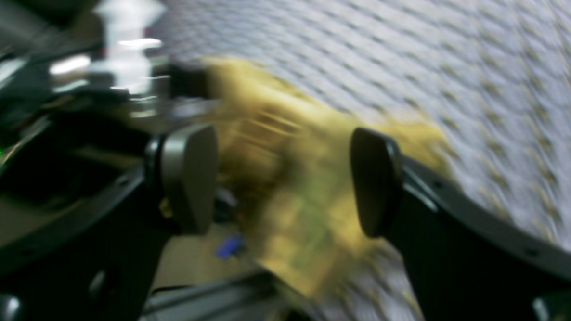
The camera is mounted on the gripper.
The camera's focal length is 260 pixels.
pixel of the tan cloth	(273, 128)
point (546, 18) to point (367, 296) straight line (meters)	0.272
